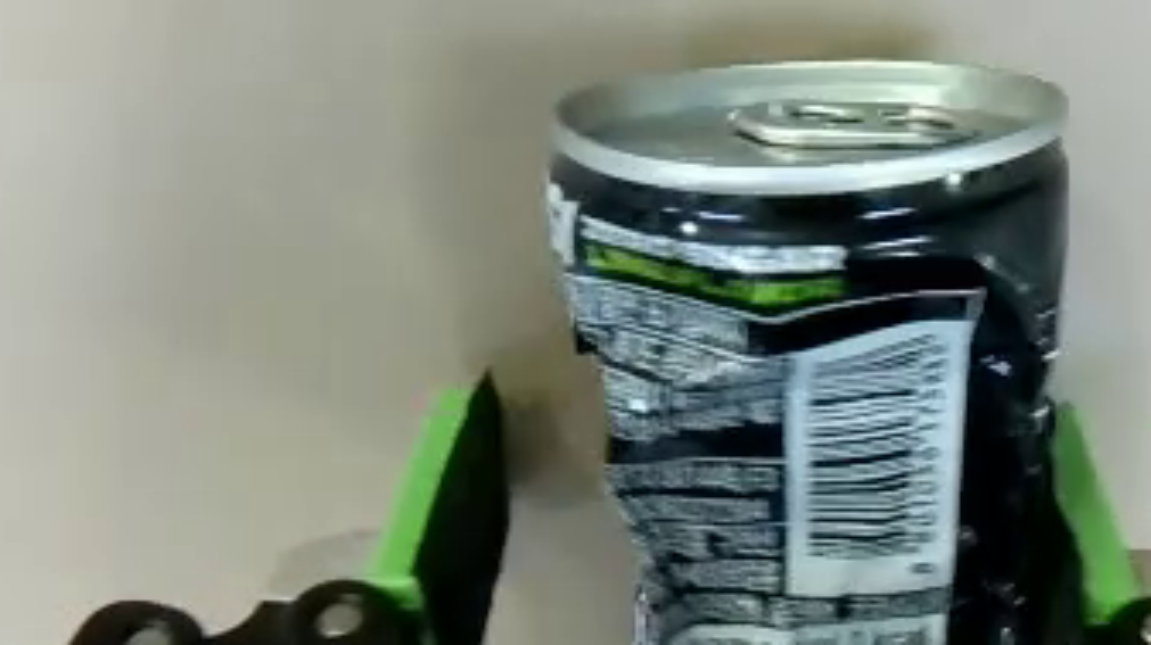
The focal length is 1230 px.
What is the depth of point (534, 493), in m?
0.150
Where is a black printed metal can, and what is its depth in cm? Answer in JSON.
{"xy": [807, 254], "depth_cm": 10.5}
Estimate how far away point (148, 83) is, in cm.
13.6
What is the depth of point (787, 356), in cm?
10.7
